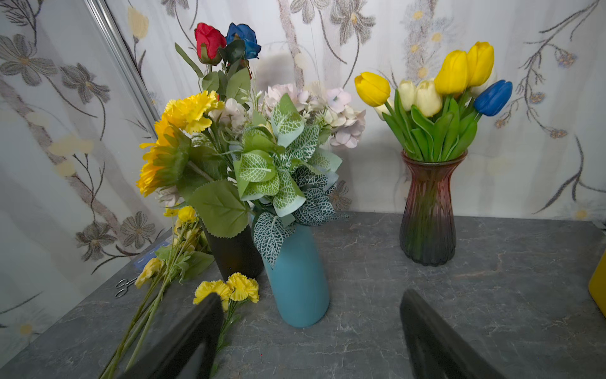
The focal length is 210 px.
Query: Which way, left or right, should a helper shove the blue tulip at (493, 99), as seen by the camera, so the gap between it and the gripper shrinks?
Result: Left.
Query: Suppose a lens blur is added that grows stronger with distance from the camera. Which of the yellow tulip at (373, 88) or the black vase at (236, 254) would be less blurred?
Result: The yellow tulip.
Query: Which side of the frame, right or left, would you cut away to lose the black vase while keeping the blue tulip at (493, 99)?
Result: Left.
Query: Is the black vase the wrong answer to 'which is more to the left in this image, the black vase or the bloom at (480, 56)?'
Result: No.
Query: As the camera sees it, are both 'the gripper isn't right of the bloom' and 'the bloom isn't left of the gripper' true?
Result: Yes.
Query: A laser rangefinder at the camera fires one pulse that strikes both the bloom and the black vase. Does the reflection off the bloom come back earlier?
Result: Yes.
